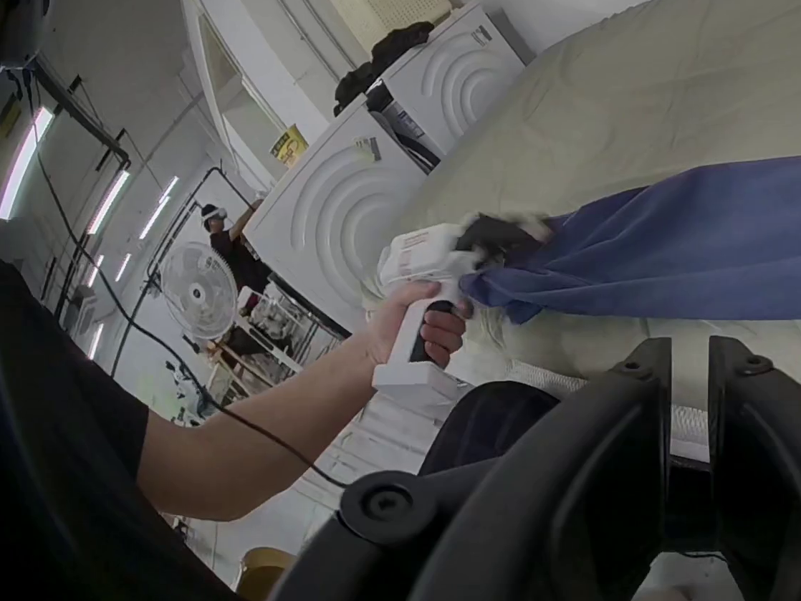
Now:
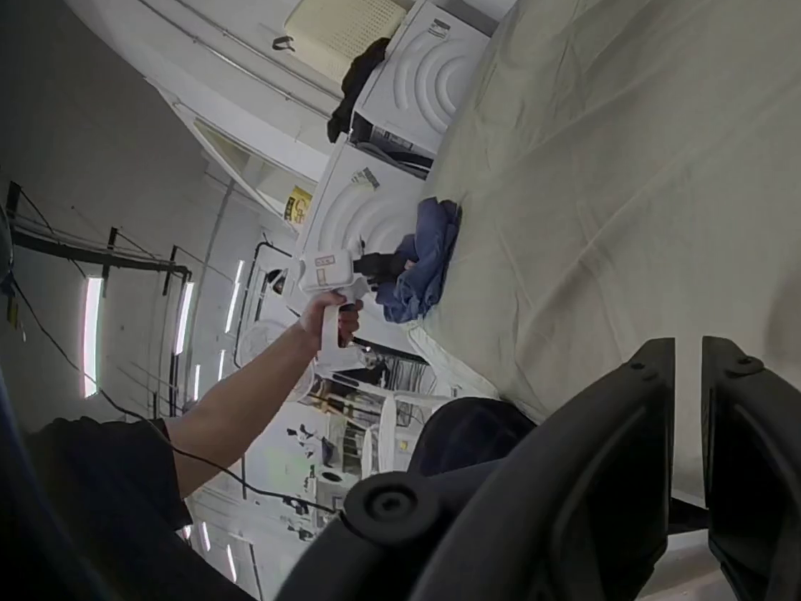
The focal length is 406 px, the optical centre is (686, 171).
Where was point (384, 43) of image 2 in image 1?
[427, 27]
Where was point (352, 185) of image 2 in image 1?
[353, 148]
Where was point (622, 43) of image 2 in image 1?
[753, 110]
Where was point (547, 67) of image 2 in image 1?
[645, 108]
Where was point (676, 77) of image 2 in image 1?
out of view
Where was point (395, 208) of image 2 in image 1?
[387, 187]
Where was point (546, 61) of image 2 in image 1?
[642, 102]
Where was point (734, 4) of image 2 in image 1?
out of view
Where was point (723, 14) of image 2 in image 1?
out of view
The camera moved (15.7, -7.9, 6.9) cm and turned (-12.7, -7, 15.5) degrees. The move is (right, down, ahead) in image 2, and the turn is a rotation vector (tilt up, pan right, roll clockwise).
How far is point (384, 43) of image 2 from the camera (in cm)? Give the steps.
Same point in image 1: (427, 27)
Lens distortion: too large to triangulate
Estimated depth: about 115.4 cm
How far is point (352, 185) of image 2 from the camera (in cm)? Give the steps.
Same point in image 1: (353, 148)
Lens distortion: too large to triangulate
Estimated depth: about 98.6 cm
